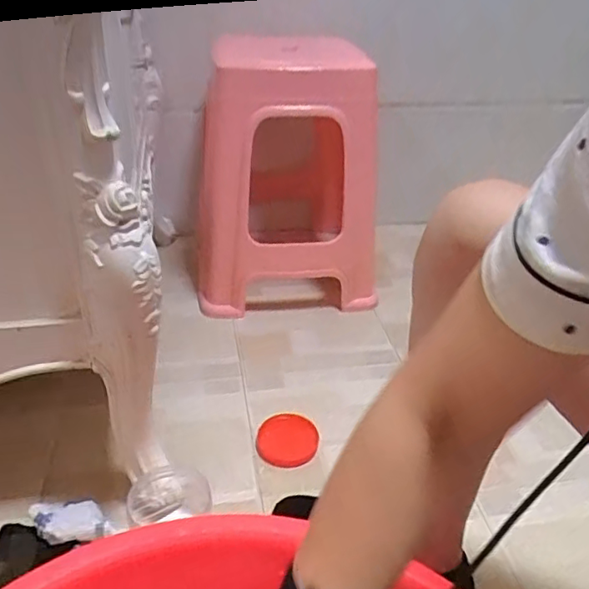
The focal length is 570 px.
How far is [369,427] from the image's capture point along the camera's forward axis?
0.354m

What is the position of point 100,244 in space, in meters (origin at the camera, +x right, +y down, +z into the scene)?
(-0.187, -0.048, 0.547)

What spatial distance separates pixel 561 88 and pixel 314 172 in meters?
0.655

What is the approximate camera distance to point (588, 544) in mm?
758

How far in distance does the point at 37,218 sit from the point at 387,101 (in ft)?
2.790

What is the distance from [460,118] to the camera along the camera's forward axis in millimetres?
1460

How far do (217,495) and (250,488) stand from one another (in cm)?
4.8

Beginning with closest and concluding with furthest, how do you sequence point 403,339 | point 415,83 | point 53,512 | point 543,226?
1. point 543,226
2. point 53,512
3. point 403,339
4. point 415,83

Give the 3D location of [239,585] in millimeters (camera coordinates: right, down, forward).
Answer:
(-54, 289, 564)

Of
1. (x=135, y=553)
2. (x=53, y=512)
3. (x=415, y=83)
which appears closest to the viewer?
(x=135, y=553)

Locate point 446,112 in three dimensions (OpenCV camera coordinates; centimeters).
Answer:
(38.1, -45.6, 141.9)

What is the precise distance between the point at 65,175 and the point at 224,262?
1.853 feet

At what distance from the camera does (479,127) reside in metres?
1.524

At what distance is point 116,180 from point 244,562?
1.278 ft

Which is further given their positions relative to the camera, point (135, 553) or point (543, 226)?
point (135, 553)

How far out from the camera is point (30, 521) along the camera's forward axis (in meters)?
0.735

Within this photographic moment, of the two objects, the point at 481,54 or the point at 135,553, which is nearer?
the point at 135,553

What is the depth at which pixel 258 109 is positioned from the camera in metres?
0.979

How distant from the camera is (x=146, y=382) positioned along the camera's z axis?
670mm

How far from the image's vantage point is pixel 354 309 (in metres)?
1.210

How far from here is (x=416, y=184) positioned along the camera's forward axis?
1.461 m

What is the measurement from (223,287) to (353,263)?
275 mm

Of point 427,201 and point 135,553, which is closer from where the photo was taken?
point 135,553
